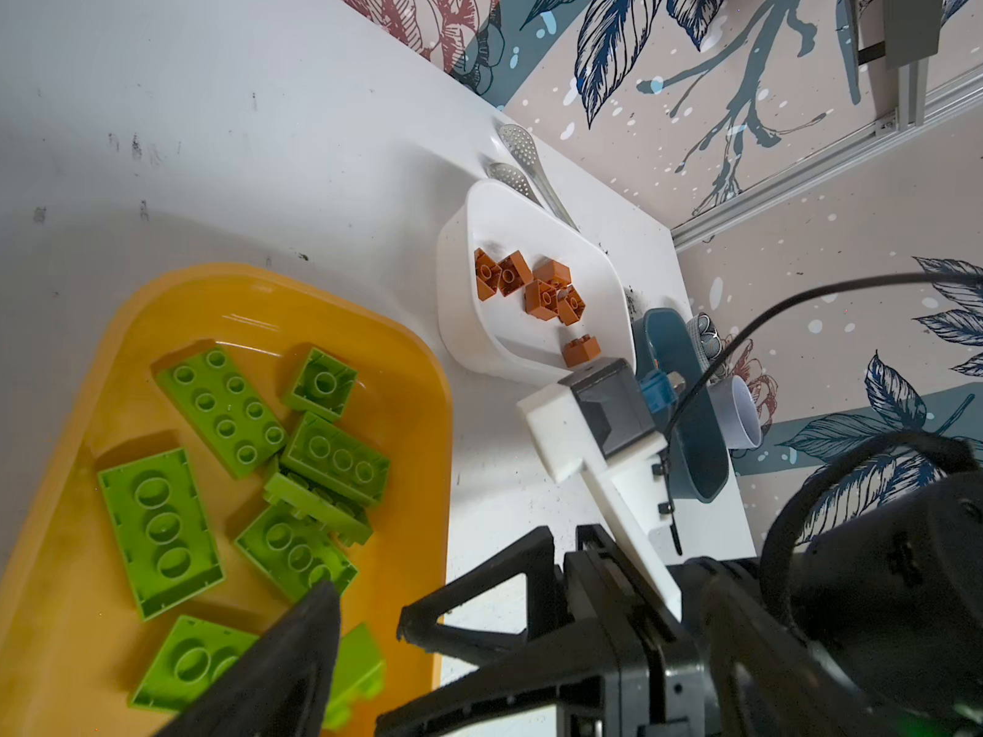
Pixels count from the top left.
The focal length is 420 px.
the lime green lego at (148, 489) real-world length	6.4cm
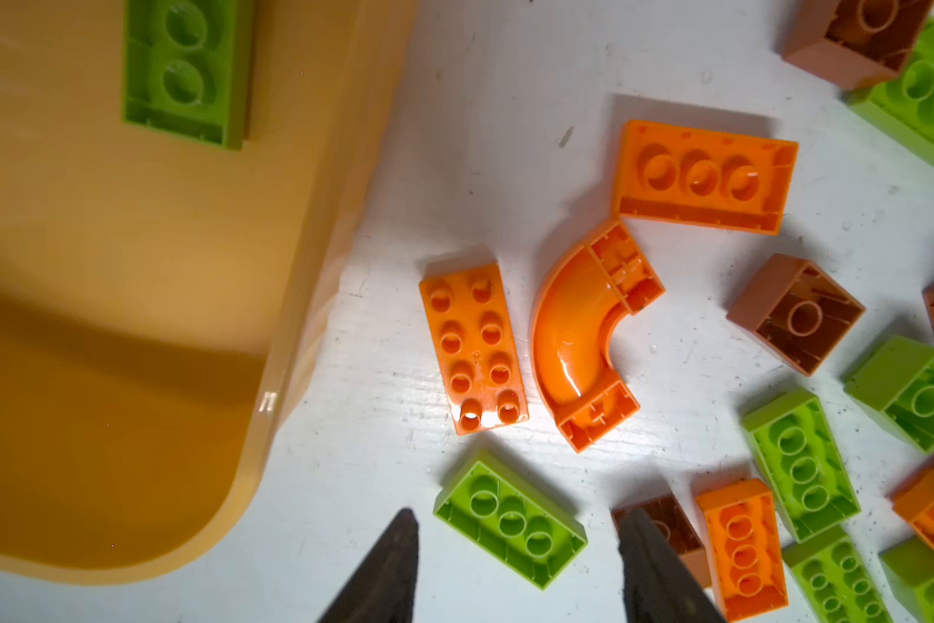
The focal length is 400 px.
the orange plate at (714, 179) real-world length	6.5cm
